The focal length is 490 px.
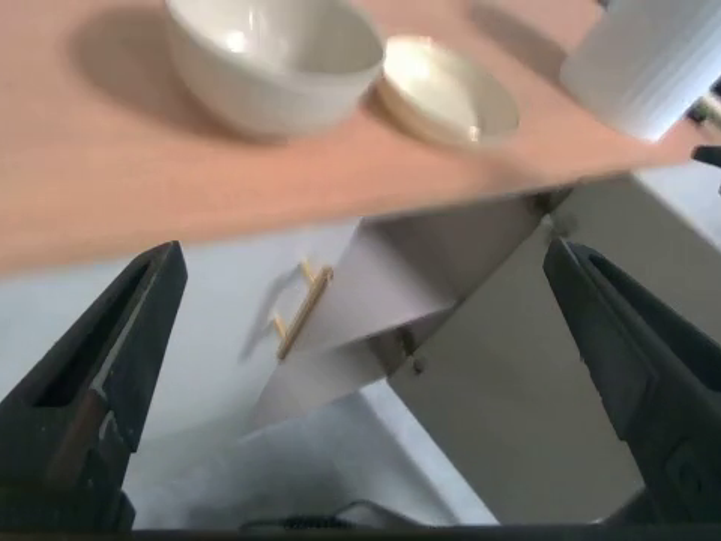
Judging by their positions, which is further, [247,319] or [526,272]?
[526,272]

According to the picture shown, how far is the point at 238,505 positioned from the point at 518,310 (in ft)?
2.004

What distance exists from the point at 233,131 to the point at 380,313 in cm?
48.5

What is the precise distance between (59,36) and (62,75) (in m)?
0.045

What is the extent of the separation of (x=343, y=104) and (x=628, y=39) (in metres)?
0.434

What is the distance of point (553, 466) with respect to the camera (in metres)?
0.795

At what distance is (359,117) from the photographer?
15.27 inches

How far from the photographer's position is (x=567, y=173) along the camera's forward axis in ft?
1.583

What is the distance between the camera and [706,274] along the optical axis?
568 mm

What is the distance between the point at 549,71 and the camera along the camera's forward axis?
659mm

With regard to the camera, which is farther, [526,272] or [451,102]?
[526,272]

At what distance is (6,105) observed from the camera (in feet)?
0.830

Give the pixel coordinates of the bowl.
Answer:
(274, 60)

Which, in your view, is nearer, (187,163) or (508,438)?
(187,163)

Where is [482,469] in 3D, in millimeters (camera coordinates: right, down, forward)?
(225, 367, 908)

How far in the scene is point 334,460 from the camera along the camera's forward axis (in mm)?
1005

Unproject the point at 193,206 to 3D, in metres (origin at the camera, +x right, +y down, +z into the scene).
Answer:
(-0.091, -0.035, 0.261)

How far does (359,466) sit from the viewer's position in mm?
1027
